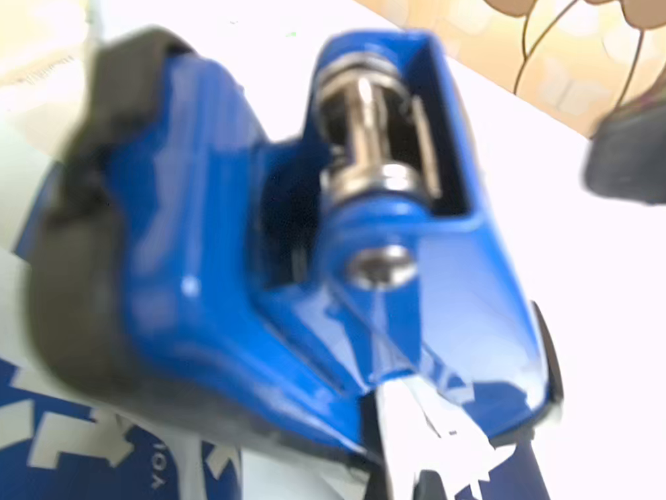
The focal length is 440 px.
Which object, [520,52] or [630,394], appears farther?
[520,52]

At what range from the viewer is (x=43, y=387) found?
16.5cm

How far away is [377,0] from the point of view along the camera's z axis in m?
0.689

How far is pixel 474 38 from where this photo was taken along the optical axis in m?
0.627

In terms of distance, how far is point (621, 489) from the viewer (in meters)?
0.311

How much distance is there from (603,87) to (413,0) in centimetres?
30.2

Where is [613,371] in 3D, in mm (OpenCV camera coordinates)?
(251, 102, 362)

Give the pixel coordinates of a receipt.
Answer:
[395,437]

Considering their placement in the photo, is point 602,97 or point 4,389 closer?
point 4,389

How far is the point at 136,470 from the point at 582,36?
631mm

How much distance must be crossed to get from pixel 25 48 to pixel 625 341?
25.51 inches

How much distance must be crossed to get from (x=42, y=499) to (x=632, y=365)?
0.419m

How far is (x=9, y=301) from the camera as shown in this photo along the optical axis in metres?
0.145

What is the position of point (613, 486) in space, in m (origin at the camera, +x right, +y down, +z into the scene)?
(0.216, 0.170, 0.312)

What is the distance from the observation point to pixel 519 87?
2.049 ft

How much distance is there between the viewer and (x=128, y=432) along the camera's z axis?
19.7cm

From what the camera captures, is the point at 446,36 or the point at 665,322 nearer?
the point at 665,322

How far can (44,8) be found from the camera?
494 millimetres
